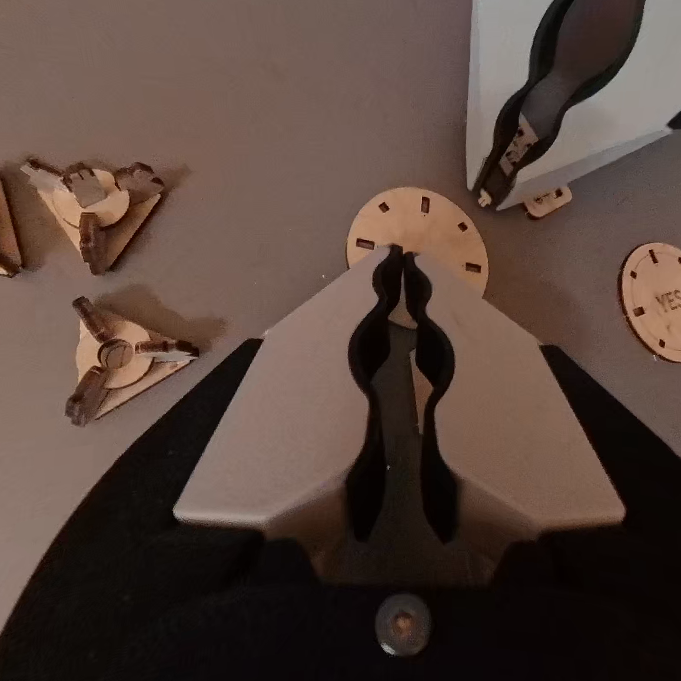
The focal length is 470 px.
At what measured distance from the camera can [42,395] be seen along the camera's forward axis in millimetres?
136

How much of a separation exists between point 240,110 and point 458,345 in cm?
11.9

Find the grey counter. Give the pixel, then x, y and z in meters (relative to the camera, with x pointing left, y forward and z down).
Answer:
(150, 40), at (0.061, 0.159, -0.100)

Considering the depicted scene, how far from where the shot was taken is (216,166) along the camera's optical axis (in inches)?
6.15

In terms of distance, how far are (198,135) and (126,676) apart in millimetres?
146

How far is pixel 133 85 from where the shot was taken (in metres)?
0.155

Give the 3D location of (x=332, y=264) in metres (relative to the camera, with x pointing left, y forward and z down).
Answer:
(0.001, 0.159, -0.027)

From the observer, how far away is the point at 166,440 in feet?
0.270

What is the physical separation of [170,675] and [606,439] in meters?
0.064

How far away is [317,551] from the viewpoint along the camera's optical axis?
0.076 metres

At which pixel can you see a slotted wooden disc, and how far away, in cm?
(431, 226), 16.7 cm

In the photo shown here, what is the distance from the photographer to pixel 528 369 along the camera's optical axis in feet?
0.282

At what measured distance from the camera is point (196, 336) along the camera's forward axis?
146 mm

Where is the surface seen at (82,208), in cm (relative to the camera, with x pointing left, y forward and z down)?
(6.6, 13.5, -3.6)

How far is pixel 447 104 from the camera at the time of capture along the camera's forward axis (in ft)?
0.590
